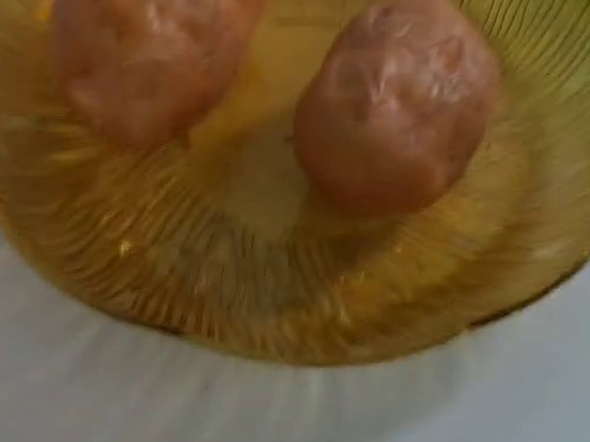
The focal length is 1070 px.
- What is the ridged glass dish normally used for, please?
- Holding or serving food.
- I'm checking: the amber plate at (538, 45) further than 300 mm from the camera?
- Yes.
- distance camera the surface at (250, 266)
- Around 351 mm.
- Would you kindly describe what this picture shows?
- The picture shows a slightly blurry close-up of two roundish pinkish-brown items in a yellowish, ridged glass dish on a pale surface.
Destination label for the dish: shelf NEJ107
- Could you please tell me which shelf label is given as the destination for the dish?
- The dish should go to shelf NEJ107.
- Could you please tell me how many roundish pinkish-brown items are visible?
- There are two roundish pinkish-brown items visible.
